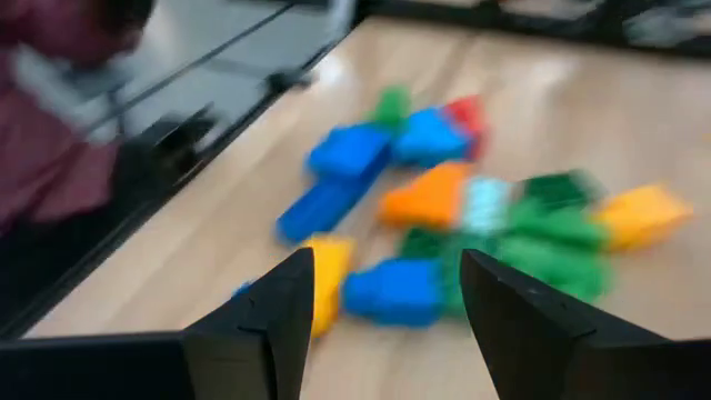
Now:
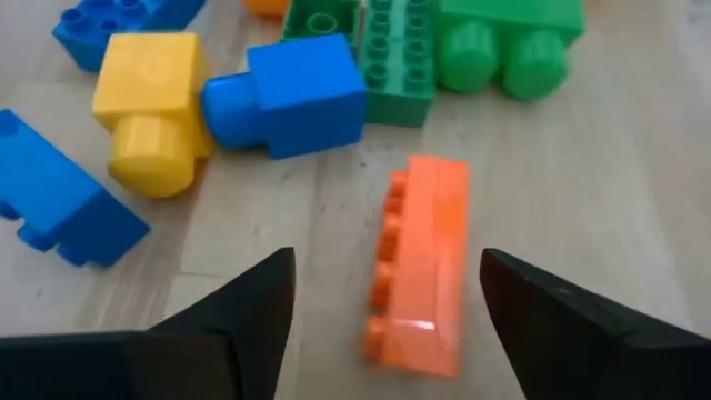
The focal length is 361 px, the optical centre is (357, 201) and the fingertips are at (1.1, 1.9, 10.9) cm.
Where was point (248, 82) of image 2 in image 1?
[372, 281]
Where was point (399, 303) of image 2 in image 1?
out of view
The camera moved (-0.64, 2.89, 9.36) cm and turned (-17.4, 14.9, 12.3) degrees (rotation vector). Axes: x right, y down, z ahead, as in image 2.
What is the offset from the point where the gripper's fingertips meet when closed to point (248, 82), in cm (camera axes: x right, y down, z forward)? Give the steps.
In image 1: (372, 281)
Lens distortion: small
With the camera's turn undone = (372, 281) rotated by (17.4, -14.9, -12.3) degrees = (283, 176)
Parallax in y = 176 - 82 = 94 px
Pixels from centre = 176 - 201 = -25 px
Depth = (focal length × move down - pixels from centre × move ahead) / parallax = (361 × 2.89 - (-25) × 9.36) / 94 = (1043.29 - (-234)) / 94 = 1277.29 / 94 = 13.6 cm
Right of the camera = (x - centre x) × depth / focal length = (248 - 357) × 13.6 / 361 = -4.1 cm
Down from the camera = (y - centre y) × depth / focal length = (82 - 201) × 13.6 / 361 = -4.5 cm
From the fingertips = (right, down, depth) - fingertips = (-4.1, -4.5, 13.6) - (1.1, 1.9, 10.9) = (-5.2, -6.4, 2.7) cm
Between the fingers? no
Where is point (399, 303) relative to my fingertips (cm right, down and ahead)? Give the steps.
In image 1: out of view, so can't triangulate
Estimated depth ≈ 10.2 cm
Right of the camera = (x - centre x) × depth / focal length = (399 - 357) × 10.2 / 361 = 1.2 cm
Down from the camera = (y - centre y) × depth / focal length = (303 - 201) × 10.2 / 361 = 2.9 cm
From the fingertips = (right, down, depth) - fingertips = (1.2, 2.9, 10.2) - (1.1, 1.9, 10.9) = (0.1, 1.0, -0.7) cm
Between the fingers? yes
